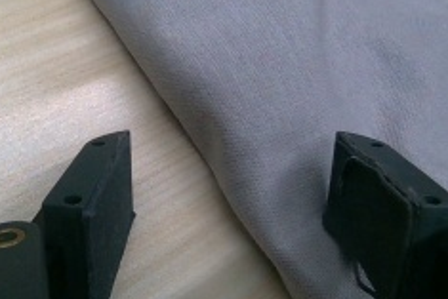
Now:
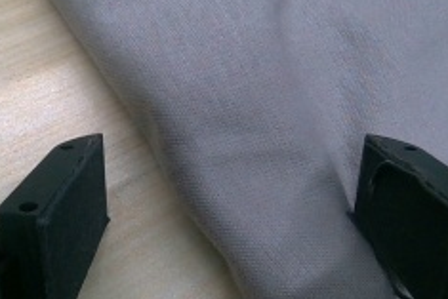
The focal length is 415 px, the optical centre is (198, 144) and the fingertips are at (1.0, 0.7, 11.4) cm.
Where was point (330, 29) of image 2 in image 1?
[367, 49]
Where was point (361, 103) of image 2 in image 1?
[397, 118]
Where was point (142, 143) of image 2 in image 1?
[190, 154]
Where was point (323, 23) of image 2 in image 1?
[361, 44]
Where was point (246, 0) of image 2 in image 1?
[298, 22]
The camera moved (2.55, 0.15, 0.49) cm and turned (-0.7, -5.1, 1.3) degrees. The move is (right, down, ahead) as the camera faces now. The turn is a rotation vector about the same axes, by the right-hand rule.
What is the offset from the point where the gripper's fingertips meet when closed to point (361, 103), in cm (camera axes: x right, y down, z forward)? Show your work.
In image 1: (397, 118)
Lens distortion: small
Without the rotation = (397, 118) rotated by (0.7, 5.1, -1.3) degrees = (444, 106)
Shift in x = 444 - 361 = 83 px
Pixels from centre = 444 - 198 = 246 px
Depth = (focal length * move right - pixels from centre * move ahead) / shift = (415 * 2.55 - 246 * 0.49) / 83 = (1058.25 - 120.54) / 83 = 937.71 / 83 = 11.3 cm
Right of the camera = (x - centre x) * depth / focal length = (361 - 198) * 11.3 / 415 = 4.4 cm
Down from the camera = (y - centre y) * depth / focal length = (103 - 144) * 11.3 / 415 = -1.1 cm
Offset = (right, down, depth) - fingertips = (4.4, -1.1, 11.3) - (1.0, 0.7, 11.4) = (3.4, -1.8, -0.1) cm
Between the fingers? maybe
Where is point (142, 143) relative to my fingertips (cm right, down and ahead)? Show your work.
In image 1: (190, 154)
Lens distortion: small
Without the rotation = (190, 154) rotated by (0.7, 5.1, -1.3) degrees = (227, 149)
Shift in x = 227 - 142 = 85 px
Pixels from centre = 227 - 198 = 29 px
Depth = (focal length * move right - pixels from centre * move ahead) / shift = (415 * 2.55 - 29 * 0.49) / 85 = (1058.25 - 14.21) / 85 = 1044.04 / 85 = 12.3 cm
Right of the camera = (x - centre x) * depth / focal length = (142 - 198) * 12.3 / 415 = -1.7 cm
Down from the camera = (y - centre y) * depth / focal length = (143 - 144) * 12.3 / 415 = 0.0 cm
Offset = (right, down, depth) - fingertips = (-1.7, 0.0, 12.3) - (1.0, 0.7, 11.4) = (-2.7, -0.7, 0.9) cm
Between the fingers? maybe
